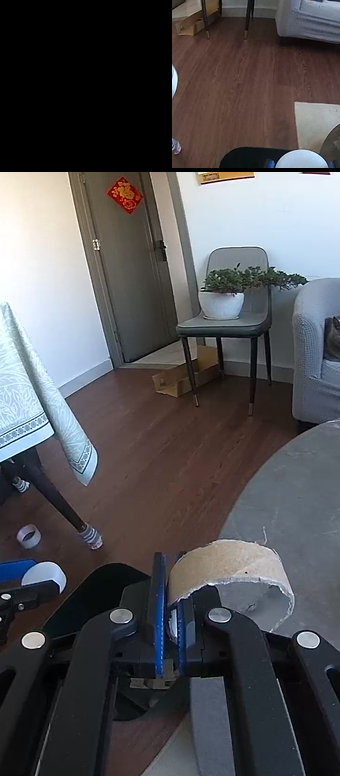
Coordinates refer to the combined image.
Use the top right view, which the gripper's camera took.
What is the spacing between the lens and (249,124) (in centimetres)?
72.8

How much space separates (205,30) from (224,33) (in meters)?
0.160

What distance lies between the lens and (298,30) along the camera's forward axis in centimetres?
105.3

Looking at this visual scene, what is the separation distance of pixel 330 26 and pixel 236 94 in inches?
27.21

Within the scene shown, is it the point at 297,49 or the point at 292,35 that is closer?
the point at 292,35

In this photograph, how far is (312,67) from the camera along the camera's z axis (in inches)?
40.67

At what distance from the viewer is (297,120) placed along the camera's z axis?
73.5 cm

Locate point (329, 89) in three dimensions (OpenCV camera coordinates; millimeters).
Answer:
(393, 21, 891)

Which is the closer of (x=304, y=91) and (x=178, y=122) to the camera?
(x=178, y=122)

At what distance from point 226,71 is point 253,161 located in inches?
27.21

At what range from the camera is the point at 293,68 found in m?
1.016

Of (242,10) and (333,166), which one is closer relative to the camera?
(333,166)

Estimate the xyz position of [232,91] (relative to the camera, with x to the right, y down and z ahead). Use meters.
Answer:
(-0.119, 0.034, 0.879)

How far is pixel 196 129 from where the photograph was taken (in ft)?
2.339

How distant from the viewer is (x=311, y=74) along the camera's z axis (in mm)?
981

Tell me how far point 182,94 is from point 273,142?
53.5 centimetres

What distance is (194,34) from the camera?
1394mm

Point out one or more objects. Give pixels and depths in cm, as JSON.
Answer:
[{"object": "black bin", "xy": [234, 159], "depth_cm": 35.1}]
